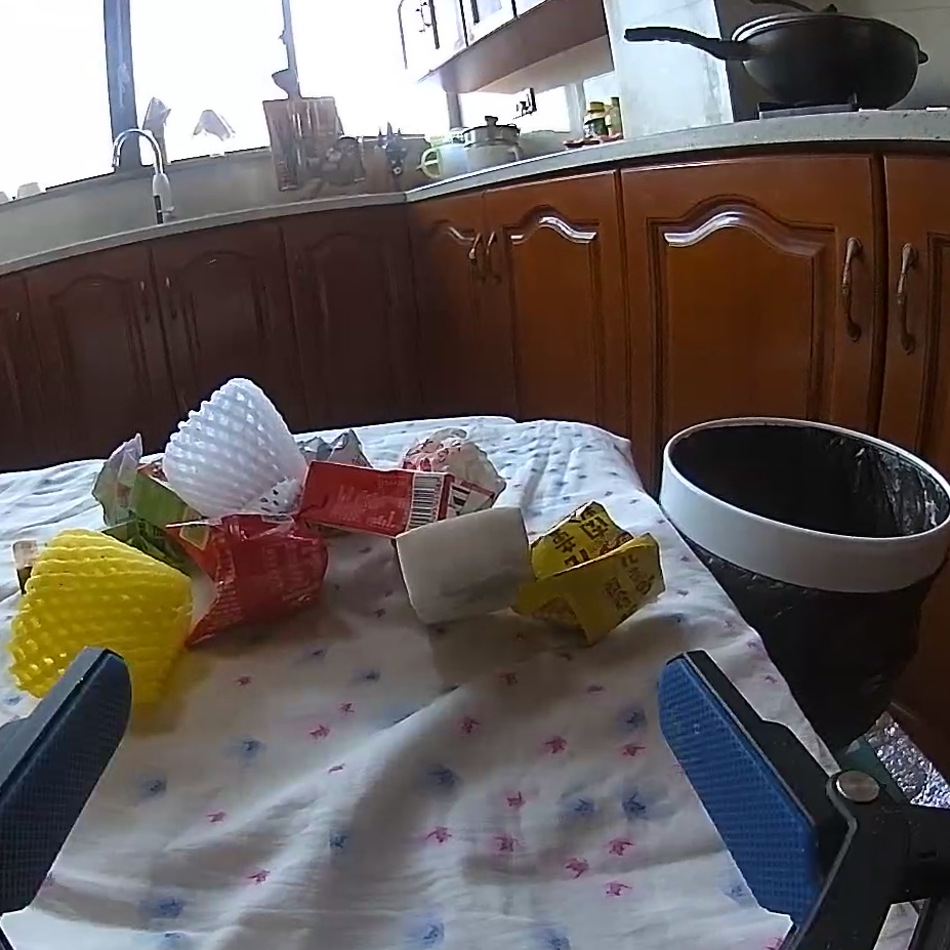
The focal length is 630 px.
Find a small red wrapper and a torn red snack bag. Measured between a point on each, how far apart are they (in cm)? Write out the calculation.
Small red wrapper: pixel (364, 499), depth ~ 30.1 cm
Torn red snack bag: pixel (266, 564), depth ~ 28.3 cm
Difference in the image plane ~ 5.3 cm
Depth difference = 30.1 - 28.3 = 1.8 cm
Straight-line distance = sqrt(difference in the image plane**2 + depth difference**2) = sqrt(5.3**2 + 1.8**2) = 5.6 cm
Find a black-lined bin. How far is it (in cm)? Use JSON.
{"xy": [841, 615], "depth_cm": 25.0}
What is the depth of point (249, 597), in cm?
28.4
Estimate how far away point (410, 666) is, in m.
0.26
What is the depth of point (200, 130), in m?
1.89
